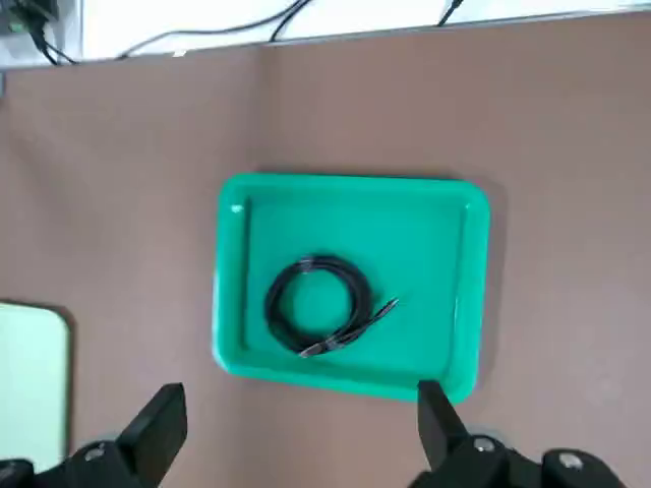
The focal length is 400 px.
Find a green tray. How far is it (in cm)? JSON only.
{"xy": [414, 234], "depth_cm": 48.8}
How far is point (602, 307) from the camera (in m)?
0.445
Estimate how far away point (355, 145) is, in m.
0.499
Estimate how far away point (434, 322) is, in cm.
48.7
